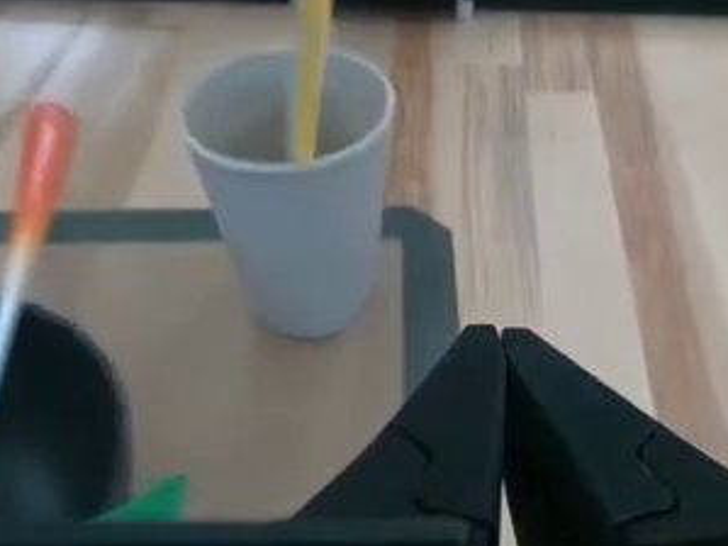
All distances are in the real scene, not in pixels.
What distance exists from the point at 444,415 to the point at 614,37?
49.9 cm

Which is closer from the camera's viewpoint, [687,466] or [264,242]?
[687,466]

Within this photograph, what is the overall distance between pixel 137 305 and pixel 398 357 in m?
0.12

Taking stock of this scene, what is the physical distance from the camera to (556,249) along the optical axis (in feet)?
1.26

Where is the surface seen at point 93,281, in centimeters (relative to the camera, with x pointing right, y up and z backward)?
(-12.7, -0.3, -38.6)

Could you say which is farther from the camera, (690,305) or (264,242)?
(690,305)

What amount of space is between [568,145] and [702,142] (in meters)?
0.08

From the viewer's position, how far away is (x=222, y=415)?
33.1 cm

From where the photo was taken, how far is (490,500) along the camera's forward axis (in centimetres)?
6.3

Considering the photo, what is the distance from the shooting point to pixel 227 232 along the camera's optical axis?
1.022ft

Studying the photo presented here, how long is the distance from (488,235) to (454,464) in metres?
0.33

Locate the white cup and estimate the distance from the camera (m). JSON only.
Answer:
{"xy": [288, 181], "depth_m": 0.275}

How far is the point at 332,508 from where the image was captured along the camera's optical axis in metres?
0.06

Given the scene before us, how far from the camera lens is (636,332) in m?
0.35

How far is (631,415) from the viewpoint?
7.7 centimetres

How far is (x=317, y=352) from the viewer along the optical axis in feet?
1.15

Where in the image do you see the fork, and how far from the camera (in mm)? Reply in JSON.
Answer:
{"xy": [13, 279], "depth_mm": 276}

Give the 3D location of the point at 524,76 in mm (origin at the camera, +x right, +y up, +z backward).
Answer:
(102, 124, -488)

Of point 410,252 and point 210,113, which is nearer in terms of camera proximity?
point 210,113
